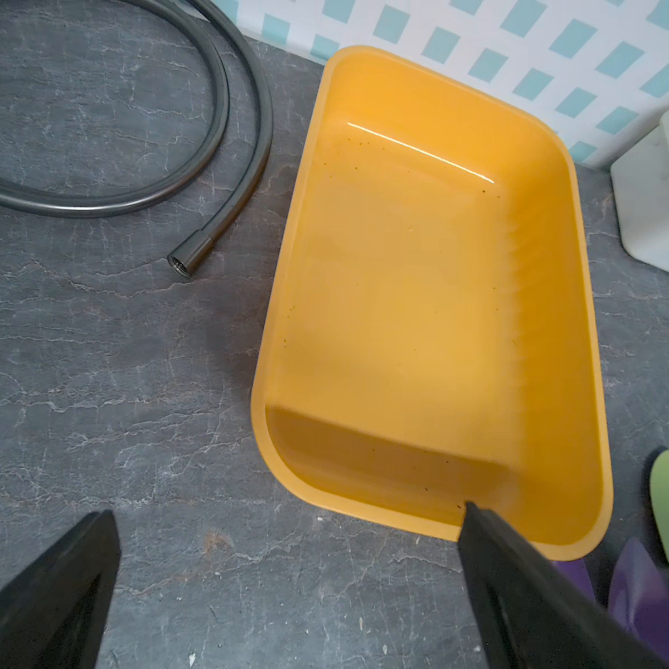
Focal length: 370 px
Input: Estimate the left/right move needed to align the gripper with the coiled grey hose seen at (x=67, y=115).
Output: 182 mm to the left
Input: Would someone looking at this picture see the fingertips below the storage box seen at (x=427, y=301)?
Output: Yes
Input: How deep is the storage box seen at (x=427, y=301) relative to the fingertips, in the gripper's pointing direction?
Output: 250 mm
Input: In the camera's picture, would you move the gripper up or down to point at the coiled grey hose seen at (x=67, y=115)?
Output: Up
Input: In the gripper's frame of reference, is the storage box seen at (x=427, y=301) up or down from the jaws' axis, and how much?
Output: 48 mm down
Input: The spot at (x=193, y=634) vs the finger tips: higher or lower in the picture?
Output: Lower
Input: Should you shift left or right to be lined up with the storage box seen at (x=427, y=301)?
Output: Right
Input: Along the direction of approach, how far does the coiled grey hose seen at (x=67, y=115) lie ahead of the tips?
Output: 294 mm
